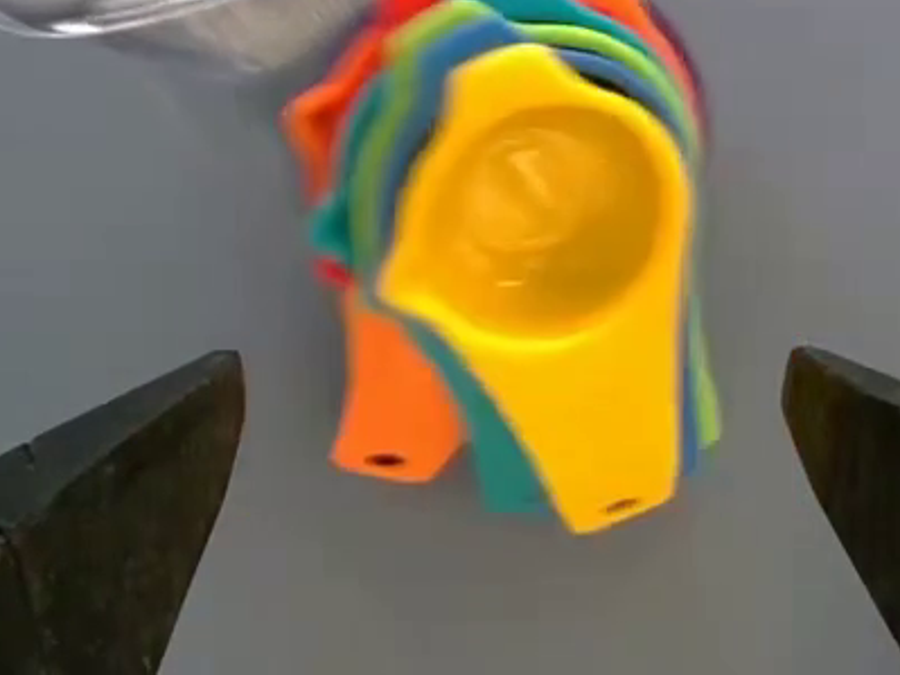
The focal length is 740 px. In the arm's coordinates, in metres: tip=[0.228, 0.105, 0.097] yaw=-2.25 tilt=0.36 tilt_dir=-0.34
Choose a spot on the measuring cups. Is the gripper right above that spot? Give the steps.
Measuring cups: at (522, 247)
Going straight down, the gripper lands at: (541, 363)
Gap right in the picture: about -0.004 m
Gap up in the picture: about 0.022 m
Picture right, in the arm's axes = (cos(yaw), sin(yaw)) = (cos(-2.25), sin(-2.25)) = (-0.628, -0.778)
Picture up, in the arm's axes = (-sin(yaw), cos(yaw)) = (0.778, -0.628)
Move = gap right * picture right + gap up * picture up = -0.004 * (-0.628, -0.778) + 0.022 * (0.778, -0.628) = (0.020, -0.011) m
Target = tip + move = (0.228, 0.105) + (0.020, -0.011) = (0.248, 0.094) m
Length of the move = sqrt(0.020^2 + (-0.011)^2) = 0.023 m
Lined up (within 0.02 m)? 0.023 >= 0.02, so no
